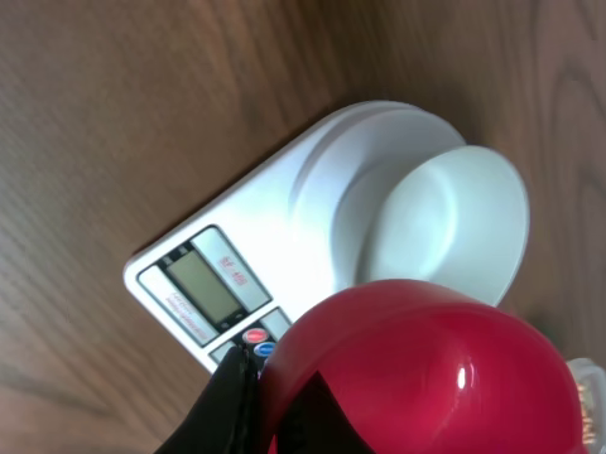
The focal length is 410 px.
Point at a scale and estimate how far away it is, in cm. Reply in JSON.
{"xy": [378, 202], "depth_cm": 19.9}
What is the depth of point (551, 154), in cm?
35.3
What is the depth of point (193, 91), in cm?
22.5
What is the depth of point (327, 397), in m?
0.070
